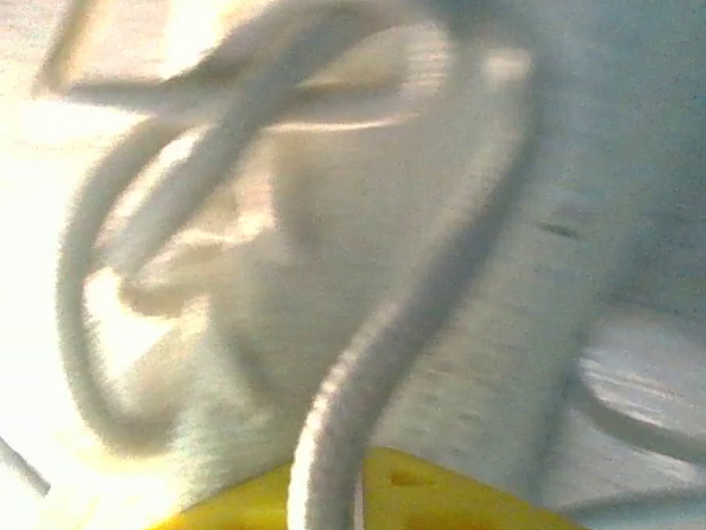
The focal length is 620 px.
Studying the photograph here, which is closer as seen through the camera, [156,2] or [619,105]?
[619,105]

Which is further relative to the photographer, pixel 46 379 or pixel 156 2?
pixel 46 379

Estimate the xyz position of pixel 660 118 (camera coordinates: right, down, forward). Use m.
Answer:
(0.050, -0.024, 0.101)

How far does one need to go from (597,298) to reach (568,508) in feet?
0.158

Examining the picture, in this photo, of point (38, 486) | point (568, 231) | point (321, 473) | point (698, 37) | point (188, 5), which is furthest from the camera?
point (38, 486)

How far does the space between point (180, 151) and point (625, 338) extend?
11.2 centimetres

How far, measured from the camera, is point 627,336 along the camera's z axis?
11.5 centimetres

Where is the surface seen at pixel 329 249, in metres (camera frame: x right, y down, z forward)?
(-0.005, -0.004, 0.142)

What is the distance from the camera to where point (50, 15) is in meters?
0.177

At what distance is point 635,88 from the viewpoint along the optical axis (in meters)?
0.102

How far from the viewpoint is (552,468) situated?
13.1 cm

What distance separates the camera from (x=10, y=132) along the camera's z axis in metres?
0.205

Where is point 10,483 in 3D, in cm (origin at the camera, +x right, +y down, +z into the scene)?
(-16.0, 10.2, 29.0)

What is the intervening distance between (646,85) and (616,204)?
21 mm

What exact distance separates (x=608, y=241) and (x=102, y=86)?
13.9 cm

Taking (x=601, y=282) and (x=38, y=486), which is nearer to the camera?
(x=601, y=282)

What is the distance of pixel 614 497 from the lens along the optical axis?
12.6 cm

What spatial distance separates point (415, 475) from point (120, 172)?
13.1 centimetres

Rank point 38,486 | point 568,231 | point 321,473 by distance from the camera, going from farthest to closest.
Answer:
1. point 38,486
2. point 568,231
3. point 321,473

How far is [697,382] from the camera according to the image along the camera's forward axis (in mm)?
110

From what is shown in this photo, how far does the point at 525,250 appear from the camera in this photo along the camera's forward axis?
12.0 centimetres

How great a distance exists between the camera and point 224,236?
0.514 ft

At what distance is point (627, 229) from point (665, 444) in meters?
0.042
